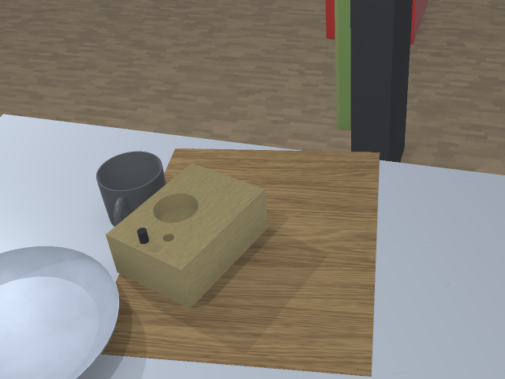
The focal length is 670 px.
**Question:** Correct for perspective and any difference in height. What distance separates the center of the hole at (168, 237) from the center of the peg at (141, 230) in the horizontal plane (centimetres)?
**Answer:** 2.5 centimeters

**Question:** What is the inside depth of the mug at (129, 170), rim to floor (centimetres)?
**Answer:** 5.8 centimeters

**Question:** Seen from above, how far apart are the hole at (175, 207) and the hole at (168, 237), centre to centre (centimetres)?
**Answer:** 4.8 centimeters

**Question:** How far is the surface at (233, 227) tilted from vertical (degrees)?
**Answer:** 0 degrees

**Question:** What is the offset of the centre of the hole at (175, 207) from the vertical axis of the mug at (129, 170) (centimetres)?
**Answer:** 9.0 centimeters

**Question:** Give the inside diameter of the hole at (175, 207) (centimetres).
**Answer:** 4.9 centimeters

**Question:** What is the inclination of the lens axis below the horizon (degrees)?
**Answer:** 38 degrees

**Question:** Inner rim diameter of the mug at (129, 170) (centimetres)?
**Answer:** 7.4 centimeters

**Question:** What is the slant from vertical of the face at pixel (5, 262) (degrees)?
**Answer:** 46 degrees

